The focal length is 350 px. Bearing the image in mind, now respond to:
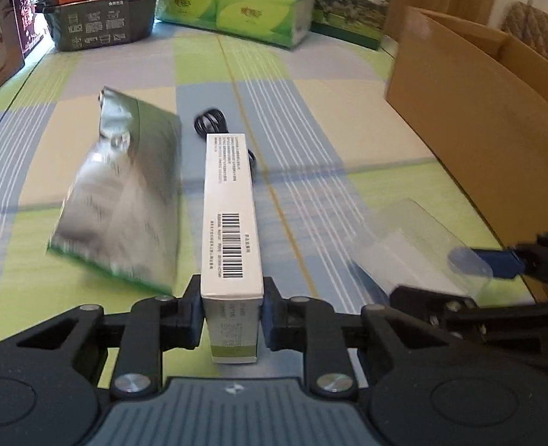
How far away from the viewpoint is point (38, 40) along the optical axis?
1.428 feet

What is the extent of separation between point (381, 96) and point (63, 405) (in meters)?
0.459

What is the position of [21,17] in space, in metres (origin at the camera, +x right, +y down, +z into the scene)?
(-0.379, -0.312, 0.352)

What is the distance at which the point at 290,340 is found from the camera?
101mm

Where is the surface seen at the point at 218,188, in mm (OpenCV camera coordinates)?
(-26, -16, 160)

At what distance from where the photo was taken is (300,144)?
1.072 ft

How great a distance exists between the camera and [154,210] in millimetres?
217

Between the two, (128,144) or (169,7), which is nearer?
(128,144)

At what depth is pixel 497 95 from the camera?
24.1cm

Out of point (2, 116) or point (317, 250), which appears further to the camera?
point (2, 116)

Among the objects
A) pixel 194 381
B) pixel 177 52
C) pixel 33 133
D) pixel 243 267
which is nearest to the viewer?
pixel 194 381

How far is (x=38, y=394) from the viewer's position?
4.8cm

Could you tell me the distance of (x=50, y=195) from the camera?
24.4 cm

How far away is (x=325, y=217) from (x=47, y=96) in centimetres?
35.5

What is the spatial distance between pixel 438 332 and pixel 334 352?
3.2cm

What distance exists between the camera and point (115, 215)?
195mm

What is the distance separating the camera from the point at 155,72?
39.2 centimetres

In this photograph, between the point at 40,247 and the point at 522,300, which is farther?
the point at 522,300

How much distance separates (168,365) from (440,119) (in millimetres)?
337

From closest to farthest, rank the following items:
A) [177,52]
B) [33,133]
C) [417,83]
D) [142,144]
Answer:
[142,144] → [33,133] → [417,83] → [177,52]

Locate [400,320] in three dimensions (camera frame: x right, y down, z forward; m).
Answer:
(0.037, 0.028, 0.092)

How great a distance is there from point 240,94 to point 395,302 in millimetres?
292
